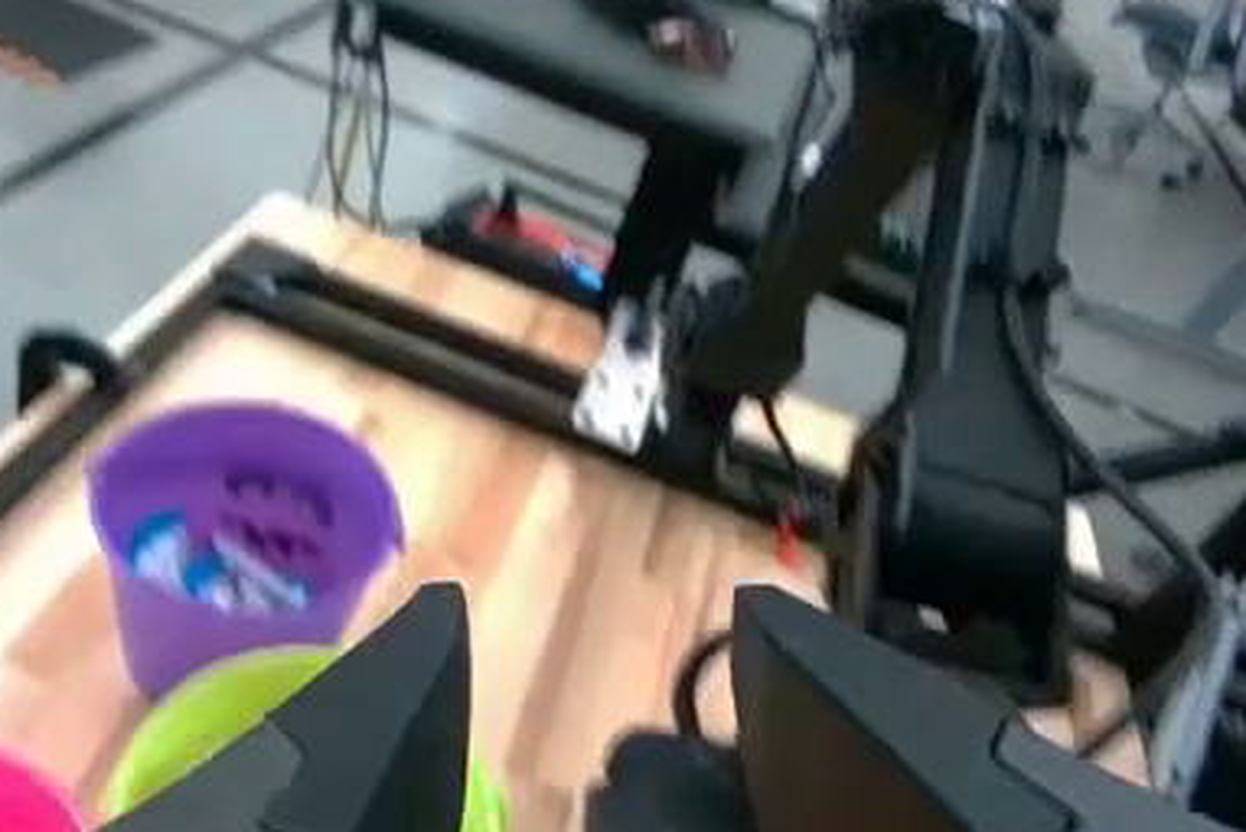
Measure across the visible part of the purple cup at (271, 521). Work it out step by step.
Physical span ≈ 14.8 cm
Edge pixels: (109, 572), (390, 485)
Apparent span = √((390 - 109)² + (572 - 485)²) = 294 px
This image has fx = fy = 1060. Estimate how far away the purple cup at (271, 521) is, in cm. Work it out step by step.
Depth = focal length · physical span / apparent span = 1060 · 14.8 / 294 = 53.4 cm
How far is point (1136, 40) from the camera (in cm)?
471.1
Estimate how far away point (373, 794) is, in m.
0.064
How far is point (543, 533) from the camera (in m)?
0.717
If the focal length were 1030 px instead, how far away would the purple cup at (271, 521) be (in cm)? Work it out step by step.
Depth = focal length · physical span / apparent span = 1030 · 14.8 / 294 = 51.9 cm
